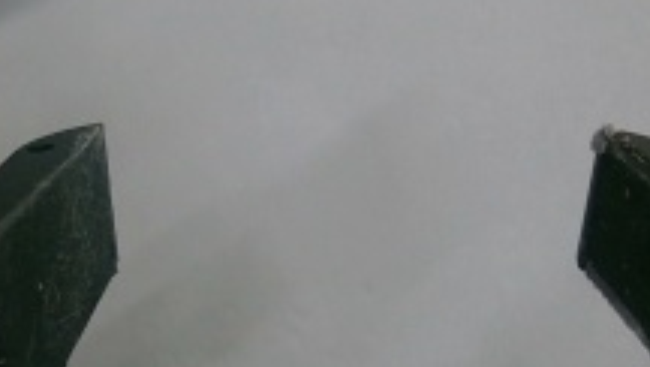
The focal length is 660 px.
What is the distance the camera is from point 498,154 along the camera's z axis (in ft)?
0.58

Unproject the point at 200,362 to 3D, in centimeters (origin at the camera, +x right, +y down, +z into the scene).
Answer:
(-2.7, 3.8, 13.9)

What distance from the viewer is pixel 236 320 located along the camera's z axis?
0.14m

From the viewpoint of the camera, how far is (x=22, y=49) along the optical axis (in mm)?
160

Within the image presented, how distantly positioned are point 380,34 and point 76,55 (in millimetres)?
82

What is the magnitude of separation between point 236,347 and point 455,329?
0.05 metres

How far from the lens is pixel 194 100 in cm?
16.4

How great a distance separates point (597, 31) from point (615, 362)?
0.10 m

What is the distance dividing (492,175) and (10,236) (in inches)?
5.03

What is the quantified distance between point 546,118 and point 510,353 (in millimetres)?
68

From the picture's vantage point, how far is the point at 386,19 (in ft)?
0.61

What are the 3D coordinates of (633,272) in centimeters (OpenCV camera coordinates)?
(4.4, 1.3, 9.4)

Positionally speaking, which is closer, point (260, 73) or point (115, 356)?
point (115, 356)

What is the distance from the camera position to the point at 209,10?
0.578ft

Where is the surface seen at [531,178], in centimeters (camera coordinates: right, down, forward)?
(5.5, -0.1, 17.6)

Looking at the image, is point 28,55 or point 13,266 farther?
point 28,55

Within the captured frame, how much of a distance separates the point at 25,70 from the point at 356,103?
0.274ft

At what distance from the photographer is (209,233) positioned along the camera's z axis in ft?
0.49

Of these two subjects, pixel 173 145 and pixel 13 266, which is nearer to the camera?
pixel 13 266

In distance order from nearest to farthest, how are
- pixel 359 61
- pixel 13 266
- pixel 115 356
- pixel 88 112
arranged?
pixel 13 266 < pixel 115 356 < pixel 88 112 < pixel 359 61

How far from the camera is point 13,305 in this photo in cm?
7.5

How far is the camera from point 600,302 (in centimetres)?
16.5

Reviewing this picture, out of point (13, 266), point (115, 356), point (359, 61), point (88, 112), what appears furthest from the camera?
point (359, 61)
